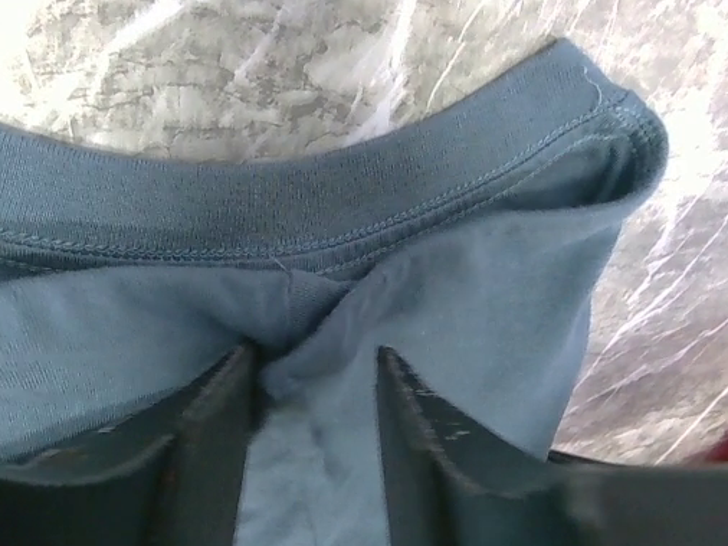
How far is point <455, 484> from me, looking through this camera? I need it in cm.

5.8 cm.

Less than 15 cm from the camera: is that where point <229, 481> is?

Yes.

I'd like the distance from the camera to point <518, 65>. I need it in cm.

15.2 cm.

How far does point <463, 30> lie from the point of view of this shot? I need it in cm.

14.2 cm.

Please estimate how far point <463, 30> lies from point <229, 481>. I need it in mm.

118 mm.

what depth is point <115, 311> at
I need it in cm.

14.0 cm.

